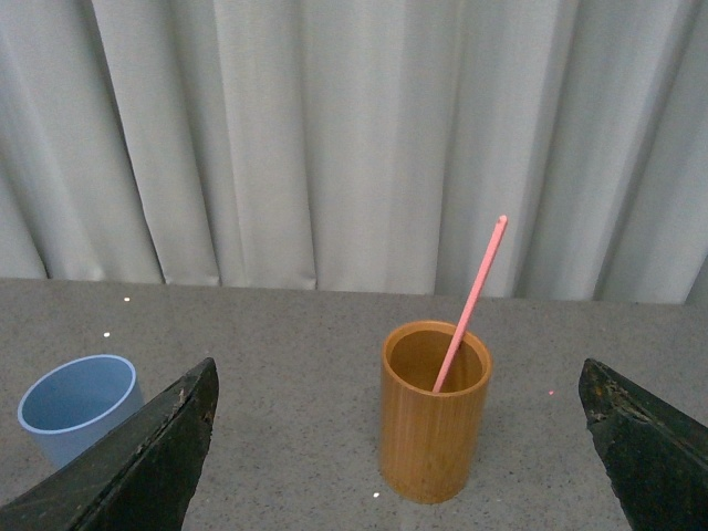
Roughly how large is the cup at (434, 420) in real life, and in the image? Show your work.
Physical size ≈ 14.8 cm
Opposite edges: (433, 503), (437, 321)
Size in pixels = √((437 − 433)² + (503 − 321)²) = 182 px
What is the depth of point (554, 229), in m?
0.61
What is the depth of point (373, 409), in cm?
44.5
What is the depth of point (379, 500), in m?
0.36
